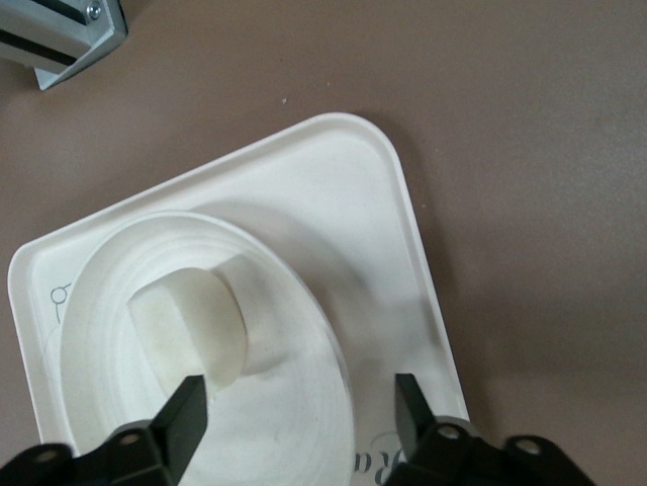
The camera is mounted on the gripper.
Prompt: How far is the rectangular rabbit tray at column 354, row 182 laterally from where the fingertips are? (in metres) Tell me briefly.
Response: It's 0.025 m to the right.

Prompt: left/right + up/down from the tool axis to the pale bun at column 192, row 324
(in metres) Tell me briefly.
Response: That's 0.055 m to the left and 0.017 m up.

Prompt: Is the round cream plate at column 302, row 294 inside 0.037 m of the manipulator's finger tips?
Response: no

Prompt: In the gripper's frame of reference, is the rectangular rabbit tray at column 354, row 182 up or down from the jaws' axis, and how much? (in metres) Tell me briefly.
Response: 0.086 m up in the wrist view.

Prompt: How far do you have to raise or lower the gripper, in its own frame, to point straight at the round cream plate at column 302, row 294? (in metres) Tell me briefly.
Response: Go 0.029 m up.

